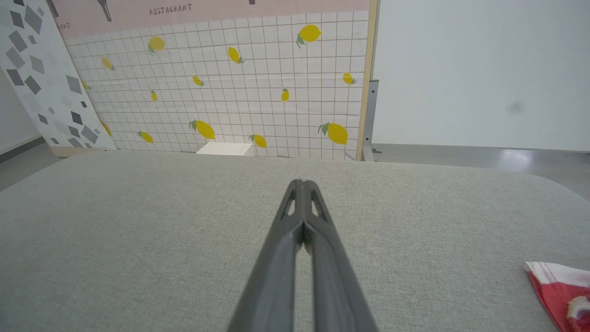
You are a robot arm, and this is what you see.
Range to the point at column 272, row 110?
(A) 17.1 inches (B) 8.3 inches (C) 35.5 inches

(C)

Can you tell how far the point at column 359, row 122 is from the camera?
(A) 33.7 inches (B) 98.6 inches (C) 69.0 inches (D) 48.2 inches

(A)

Depth reading at the point at column 191, row 267?
(A) 34.7 inches (B) 18.0 inches (C) 9.3 inches

(C)

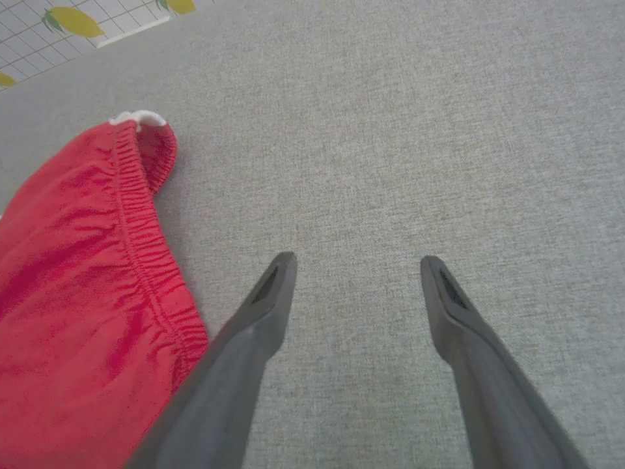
Range to the point at column 200, row 182?
(A) 7.4 inches (B) 14.4 inches

(A)

Can you tell how far the point at column 428, row 64 is from the camera?
(A) 6.7 inches (B) 35.5 inches (C) 20.4 inches (D) 11.7 inches

(A)

Depth reading at the point at column 359, row 231?
(A) 52.5 inches (B) 5.7 inches (C) 25.1 inches (D) 12.0 inches

(B)

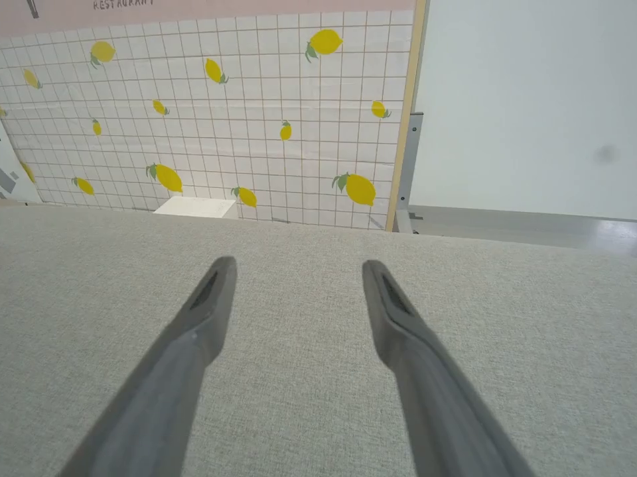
Range to the point at column 169, row 371?
(A) 1.3 inches (B) 2.6 inches (C) 1.8 inches (D) 0.9 inches

(B)

Can you tell how far the point at column 502, row 132 is from the camera?
(A) 52.7 inches (B) 37.1 inches

(B)

Depth reading at the point at column 245, row 274?
(A) 13.1 inches (B) 18.8 inches

(A)

